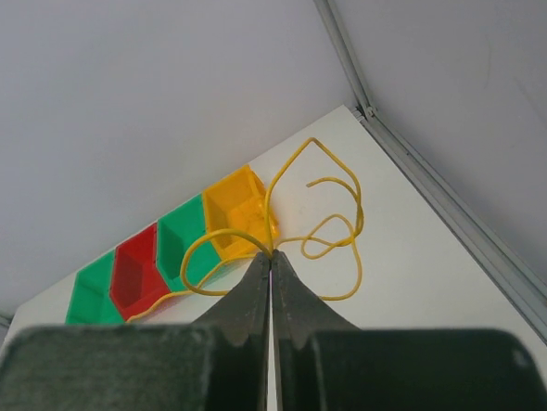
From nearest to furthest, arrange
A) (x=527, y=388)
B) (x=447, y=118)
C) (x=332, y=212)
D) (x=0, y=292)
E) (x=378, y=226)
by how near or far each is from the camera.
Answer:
(x=527, y=388), (x=447, y=118), (x=378, y=226), (x=332, y=212), (x=0, y=292)

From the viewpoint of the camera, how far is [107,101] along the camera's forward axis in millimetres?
758

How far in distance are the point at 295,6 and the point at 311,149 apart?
0.29 meters

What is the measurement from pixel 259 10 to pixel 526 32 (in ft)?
1.85

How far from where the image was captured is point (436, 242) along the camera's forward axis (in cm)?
51.8

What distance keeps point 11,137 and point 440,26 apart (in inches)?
32.41

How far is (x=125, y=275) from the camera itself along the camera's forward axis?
782mm

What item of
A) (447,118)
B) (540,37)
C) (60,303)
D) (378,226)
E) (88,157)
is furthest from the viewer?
(60,303)

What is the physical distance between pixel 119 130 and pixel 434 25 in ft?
2.17

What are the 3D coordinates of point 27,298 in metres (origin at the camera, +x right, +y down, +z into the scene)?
(-0.723, 0.272, 1.043)

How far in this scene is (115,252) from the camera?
800 mm

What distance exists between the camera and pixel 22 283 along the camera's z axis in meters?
1.00

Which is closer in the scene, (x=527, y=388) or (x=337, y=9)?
(x=527, y=388)

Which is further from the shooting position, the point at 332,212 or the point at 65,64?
the point at 65,64

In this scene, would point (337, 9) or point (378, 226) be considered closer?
point (378, 226)

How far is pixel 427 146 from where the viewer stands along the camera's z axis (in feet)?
1.96

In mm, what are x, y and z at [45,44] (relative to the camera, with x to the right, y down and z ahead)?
(-423, -299, 674)

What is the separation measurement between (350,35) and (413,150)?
254 millimetres

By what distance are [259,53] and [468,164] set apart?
0.48 metres

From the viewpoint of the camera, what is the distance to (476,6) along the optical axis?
0.29 metres

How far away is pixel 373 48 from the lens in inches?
24.05

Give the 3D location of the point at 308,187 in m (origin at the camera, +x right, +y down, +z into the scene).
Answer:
(0.071, -0.035, 0.737)

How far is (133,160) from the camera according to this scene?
850 mm
